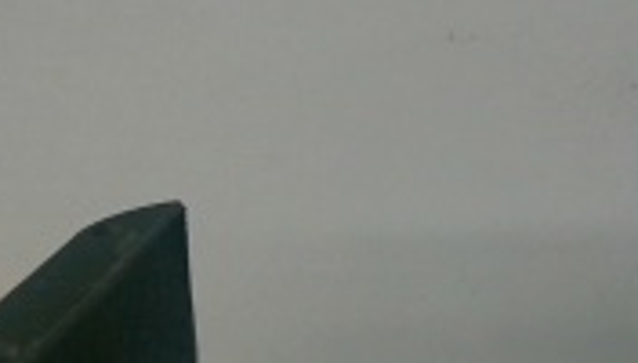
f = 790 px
Prompt: the point at <45, 168> or the point at <215, 335> nearer to camera
A) the point at <45, 168>
B) the point at <215, 335>
Response: B

Prompt: Give me the range from the camera to the point at <204, 165>.
A) 222 mm
B) 425 mm
C) 1565 mm
D) 816 mm
Response: A

Prompt: Could you estimate how far the point at <458, 215> is from the camera?
A) 363 mm
B) 188 mm
C) 50 mm
D) 97 mm
Response: B

Prompt: Can you tell if the point at <215, 245> is closer to the camera than the point at <483, 310>?
A) No
B) Yes
Response: A

Prompt: What's the range from the camera to the point at <266, 317>?
A) 407 mm
B) 1907 mm
C) 881 mm
D) 188 mm
Response: D

Prompt: What's the length of the vector from the point at <483, 310> to the point at <215, 335>?
A) 63 mm
B) 41 mm
Response: A

Prompt: Please determine how far apart the point at <266, 317> and the point at <45, 168> are.
A) 314 mm
B) 91 mm
C) 169 mm
D) 582 mm
Response: B

Prompt: The point at <215, 245> from the point at <204, 165>, distance? Roughly is fine.
Response: 27 mm

